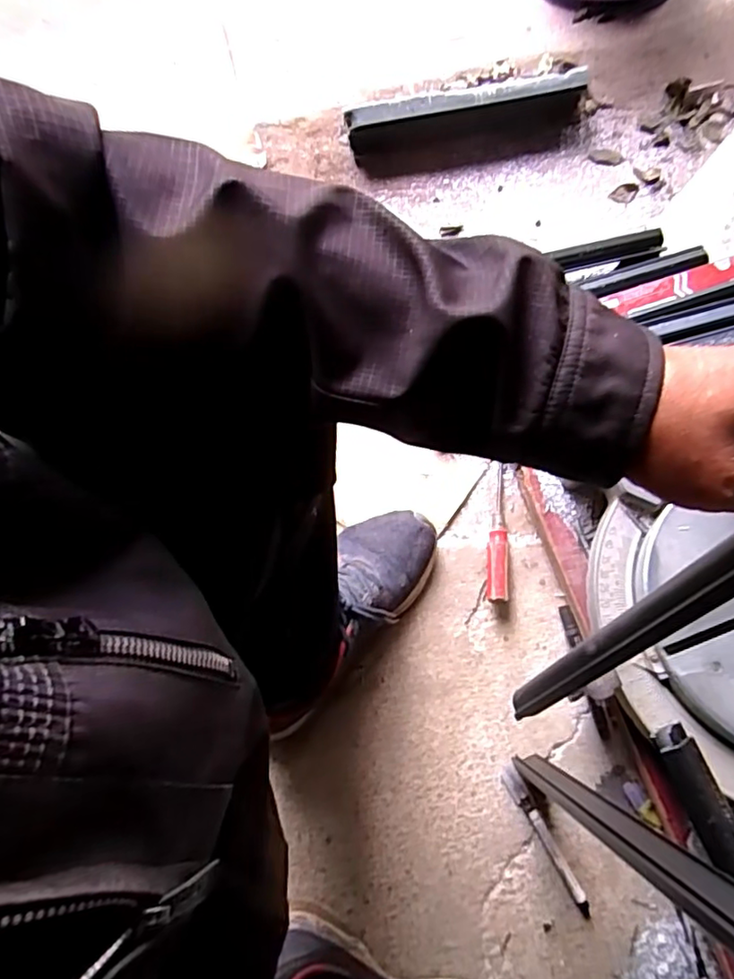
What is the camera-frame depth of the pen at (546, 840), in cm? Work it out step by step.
Edges: (506, 765), (591, 909)
True size across the view ~ 17.0 cm
Size in pixels = sqrt((591 - 506)**2 + (909 - 765)**2) = 167 px
Focal length ~ 590 px
Depth = focal length * true size / size in pixels = 590 * 17.0 / 167 = 60.1 cm
